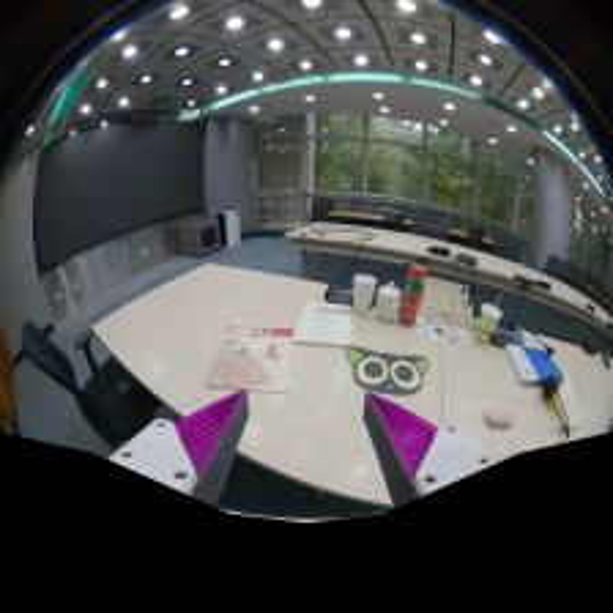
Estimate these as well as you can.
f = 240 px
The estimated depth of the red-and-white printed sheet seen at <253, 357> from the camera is 26.1 in.
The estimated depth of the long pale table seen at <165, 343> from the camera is 27.4 in.
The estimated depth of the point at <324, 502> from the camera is 33.9 in.
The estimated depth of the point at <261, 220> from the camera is 222.3 in.
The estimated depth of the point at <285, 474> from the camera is 14.4 in.
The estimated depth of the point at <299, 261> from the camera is 146.4 in.
